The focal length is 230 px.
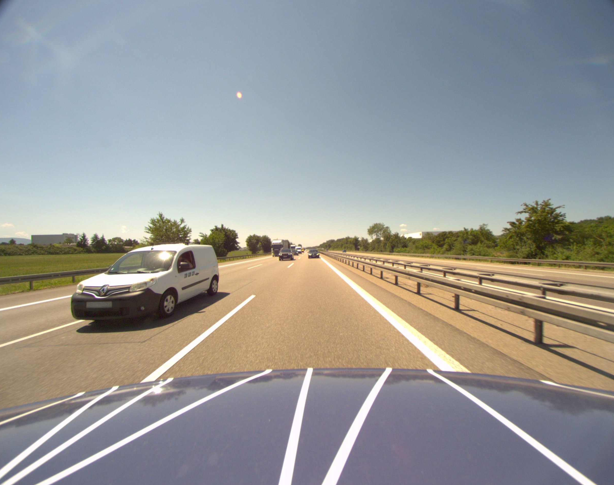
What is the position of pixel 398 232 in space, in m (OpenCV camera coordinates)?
(27.20, -2.82, 69.68)

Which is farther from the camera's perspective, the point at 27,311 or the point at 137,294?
the point at 27,311

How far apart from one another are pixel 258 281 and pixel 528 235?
31.6 m

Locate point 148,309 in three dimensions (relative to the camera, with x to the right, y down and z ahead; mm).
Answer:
(-3429, 1456, 4996)

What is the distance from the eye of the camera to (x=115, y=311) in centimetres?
482

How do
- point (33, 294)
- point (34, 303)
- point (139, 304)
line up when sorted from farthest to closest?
point (33, 294), point (34, 303), point (139, 304)

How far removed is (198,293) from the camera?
703 centimetres

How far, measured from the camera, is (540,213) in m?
24.6

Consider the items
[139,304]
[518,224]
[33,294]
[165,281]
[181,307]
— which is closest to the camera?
[139,304]

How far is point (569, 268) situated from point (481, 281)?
24238 mm

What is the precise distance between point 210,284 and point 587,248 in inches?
1335

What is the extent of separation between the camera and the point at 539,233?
87.8 feet

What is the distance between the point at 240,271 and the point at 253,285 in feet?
26.6

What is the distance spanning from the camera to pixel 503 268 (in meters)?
21.3

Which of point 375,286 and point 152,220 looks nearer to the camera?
point 375,286

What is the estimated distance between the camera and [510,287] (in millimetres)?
6081

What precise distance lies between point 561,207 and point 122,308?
37.1 m

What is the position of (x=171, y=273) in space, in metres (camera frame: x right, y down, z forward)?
(-4.02, 0.94, 6.86)

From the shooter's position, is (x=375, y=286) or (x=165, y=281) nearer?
(x=165, y=281)

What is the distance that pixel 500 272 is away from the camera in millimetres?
17508

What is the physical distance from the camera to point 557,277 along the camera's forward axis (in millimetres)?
14341

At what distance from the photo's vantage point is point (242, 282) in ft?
39.6

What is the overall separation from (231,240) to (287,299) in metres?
47.4
